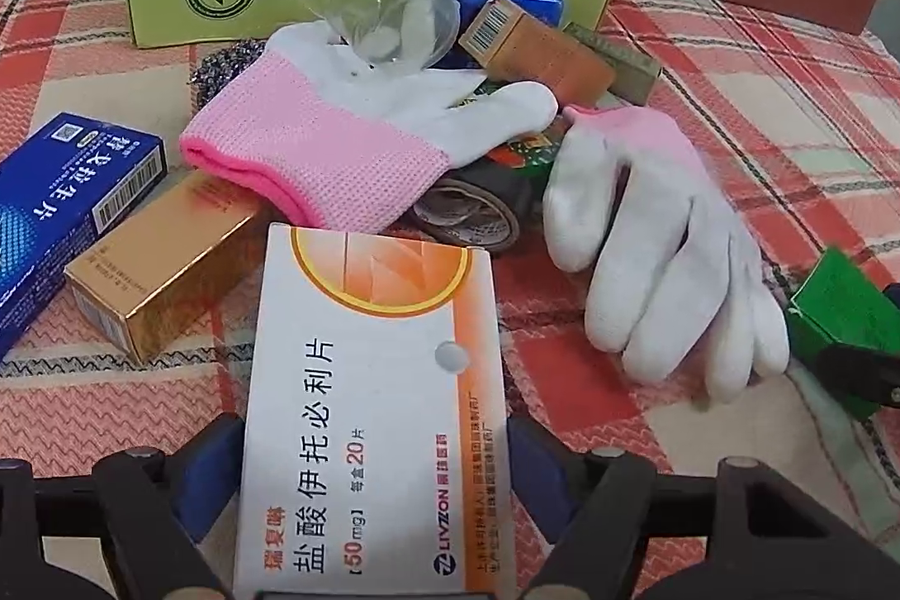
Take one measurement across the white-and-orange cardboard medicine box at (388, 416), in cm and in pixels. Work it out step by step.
True span: about 6.1 cm
Endpoints: (247, 416), (505, 416)
Span in the image = 505 - 247 = 258 px
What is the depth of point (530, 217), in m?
0.212
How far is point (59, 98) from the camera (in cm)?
26.0
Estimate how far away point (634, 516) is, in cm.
7.7
